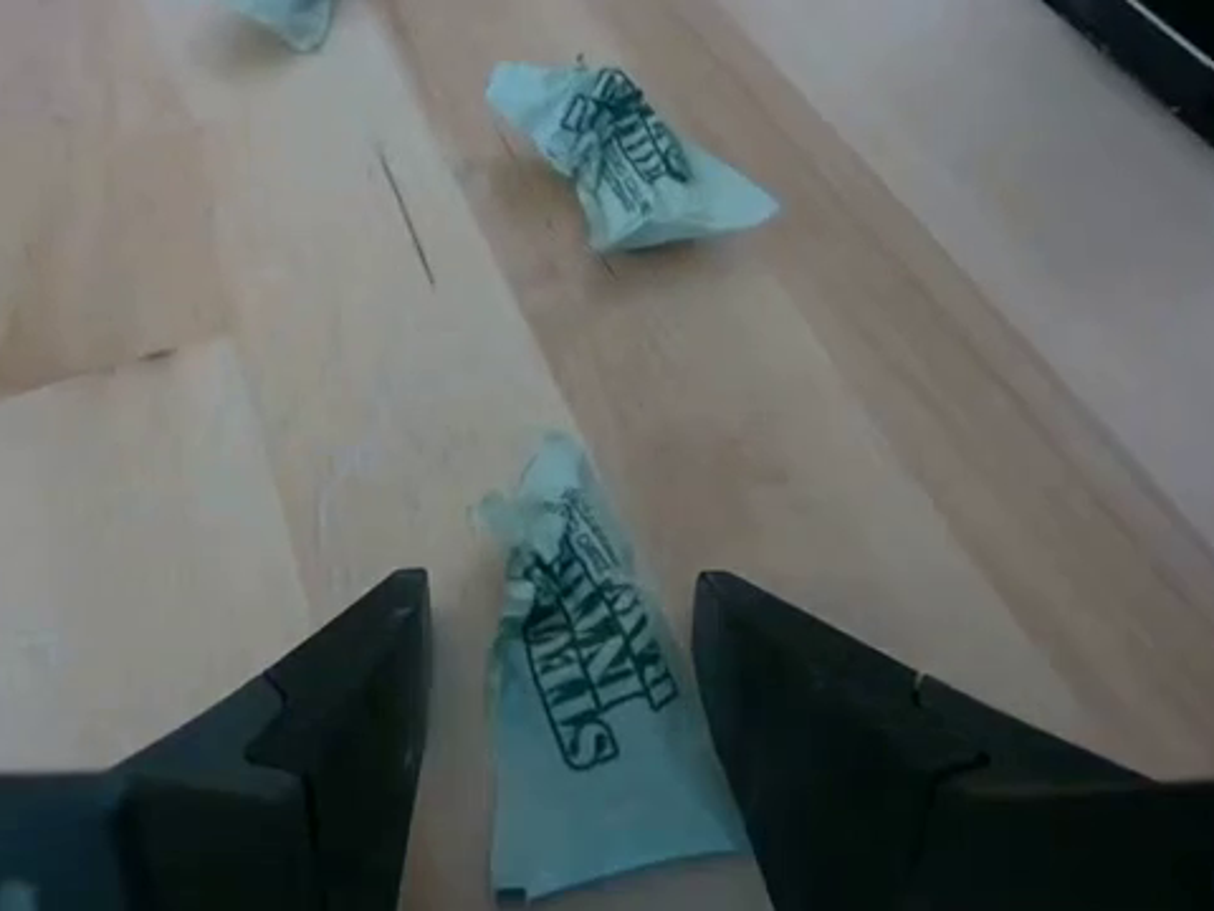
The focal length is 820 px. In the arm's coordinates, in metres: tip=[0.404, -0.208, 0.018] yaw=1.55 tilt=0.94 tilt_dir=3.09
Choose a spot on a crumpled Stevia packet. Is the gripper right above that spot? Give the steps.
Crumpled Stevia packet: at (590, 694)
Where the gripper would land: (566, 605)
Gap right in the picture: about 0.001 m
Gap up in the picture: about -0.013 m
Picture right, in the arm's axes = (cos(yaw), sin(yaw)) = (cos(1.55), sin(1.55)) = (0.021, 1.000)
Picture up, in the arm's axes = (-sin(yaw), cos(yaw)) = (-1.000, 0.021)
Move = gap right * picture right + gap up * picture up = 0.001 * (0.021, 1.000) + (-0.013) * (-1.000, 0.021) = (0.013, 0.001) m
Goal = tip + move = (0.404, -0.208) + (0.013, 0.001) = (0.417, -0.207) m
Length of the move = sqrt(0.013^2 + 0.001^2) = 0.013 m
Lined up (within 0.02 m)? 0.013 < 0.02, so yes
